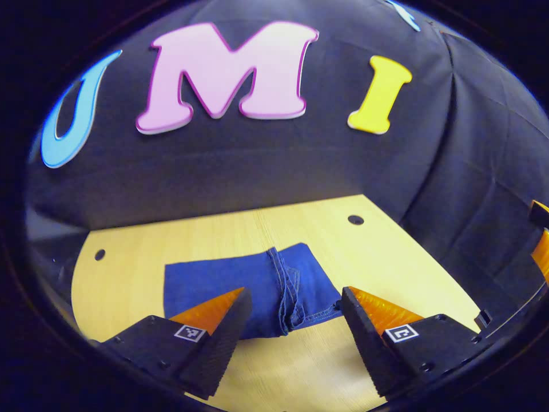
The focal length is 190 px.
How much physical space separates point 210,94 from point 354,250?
0.518m

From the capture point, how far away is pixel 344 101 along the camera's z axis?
13.57 inches

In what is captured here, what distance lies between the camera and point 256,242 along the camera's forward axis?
45.0 cm

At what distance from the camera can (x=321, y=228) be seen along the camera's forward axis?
49.8 centimetres

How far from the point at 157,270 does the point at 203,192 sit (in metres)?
0.260

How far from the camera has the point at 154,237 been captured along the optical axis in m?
0.451

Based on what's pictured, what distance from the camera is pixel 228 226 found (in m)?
0.503

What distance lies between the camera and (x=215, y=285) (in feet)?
1.095

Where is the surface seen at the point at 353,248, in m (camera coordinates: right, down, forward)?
(0.201, 0.126, 0.429)

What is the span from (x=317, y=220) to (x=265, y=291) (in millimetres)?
290

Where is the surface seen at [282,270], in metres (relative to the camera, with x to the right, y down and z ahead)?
(0.014, 0.157, 0.369)

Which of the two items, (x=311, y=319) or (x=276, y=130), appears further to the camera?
(x=276, y=130)

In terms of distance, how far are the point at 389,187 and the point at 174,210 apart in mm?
752

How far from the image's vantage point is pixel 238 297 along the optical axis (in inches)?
5.24

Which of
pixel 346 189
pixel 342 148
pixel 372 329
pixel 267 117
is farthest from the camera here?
pixel 346 189

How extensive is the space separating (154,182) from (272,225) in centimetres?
34.6

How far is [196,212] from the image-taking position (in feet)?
1.669

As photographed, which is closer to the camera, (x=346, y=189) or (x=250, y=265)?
(x=250, y=265)

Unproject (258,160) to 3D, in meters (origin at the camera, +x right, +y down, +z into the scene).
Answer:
(-0.041, -0.124, 0.429)

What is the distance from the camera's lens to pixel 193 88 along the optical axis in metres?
0.253

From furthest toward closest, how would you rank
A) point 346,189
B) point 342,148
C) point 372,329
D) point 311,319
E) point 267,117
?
point 346,189 > point 342,148 > point 267,117 > point 311,319 > point 372,329

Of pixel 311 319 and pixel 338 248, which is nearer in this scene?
pixel 311 319

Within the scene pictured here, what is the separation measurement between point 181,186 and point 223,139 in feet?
0.573
